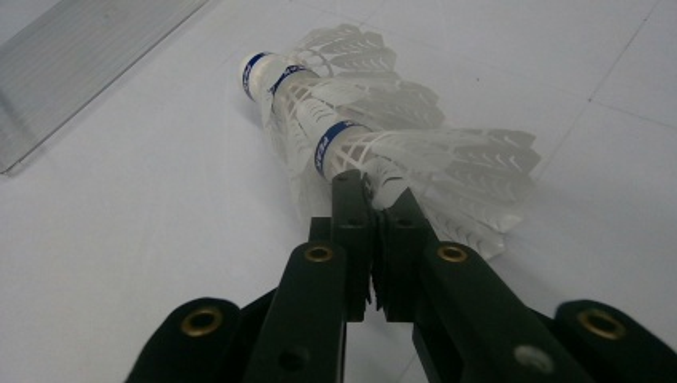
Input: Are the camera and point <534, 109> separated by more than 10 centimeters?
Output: yep
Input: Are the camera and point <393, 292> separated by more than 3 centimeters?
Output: yep
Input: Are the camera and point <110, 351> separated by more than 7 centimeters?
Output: yep
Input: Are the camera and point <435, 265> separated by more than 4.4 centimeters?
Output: yep
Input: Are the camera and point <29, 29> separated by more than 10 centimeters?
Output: yep
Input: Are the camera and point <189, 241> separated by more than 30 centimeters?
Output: nope
